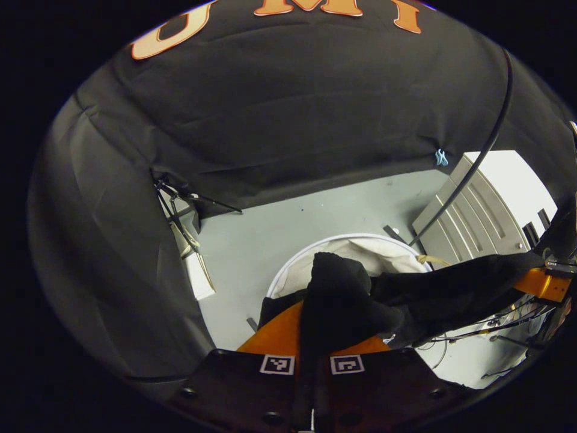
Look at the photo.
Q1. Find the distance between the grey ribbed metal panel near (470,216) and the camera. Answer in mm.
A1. 442

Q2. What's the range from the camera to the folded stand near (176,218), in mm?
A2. 905

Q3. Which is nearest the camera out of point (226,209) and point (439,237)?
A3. point (439,237)

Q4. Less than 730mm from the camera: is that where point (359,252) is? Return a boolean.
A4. True

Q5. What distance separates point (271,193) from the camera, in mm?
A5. 1109

